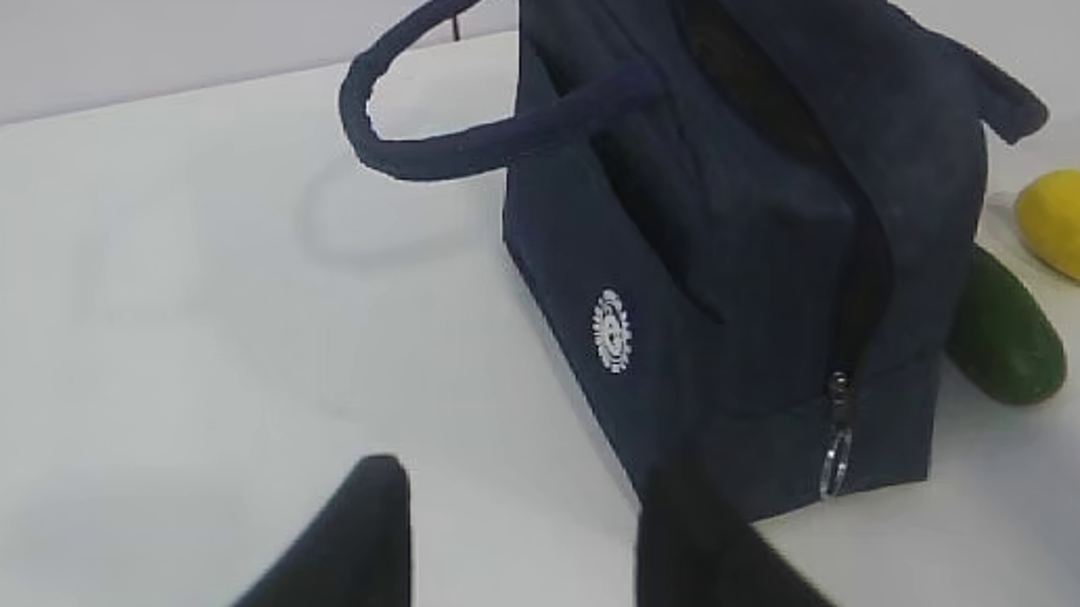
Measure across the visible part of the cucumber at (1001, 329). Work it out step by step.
Actual span ≈ 4.4 cm
Endpoints: (959, 368), (1034, 301)
Apparent span = √((1034 − 959)² + (368 − 301)²) = 101 px
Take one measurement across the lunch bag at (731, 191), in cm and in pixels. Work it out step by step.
Actual span ≈ 21.2 cm
Endpoints: (557, 337), (925, 30)
Apparent span = √((925 − 557)² + (337 − 30)²) = 479 px
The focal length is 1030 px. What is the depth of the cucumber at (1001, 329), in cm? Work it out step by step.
Depth = focal length × actual span ÷ apparent span = 1030 × 4.4 ÷ 101 = 44.9 cm
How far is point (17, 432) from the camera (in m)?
0.49
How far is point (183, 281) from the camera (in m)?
0.56
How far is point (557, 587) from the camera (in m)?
0.42
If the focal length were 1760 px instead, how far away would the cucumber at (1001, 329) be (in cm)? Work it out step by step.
Depth = focal length × actual span ÷ apparent span = 1760 × 4.4 ÷ 101 = 76.7 cm
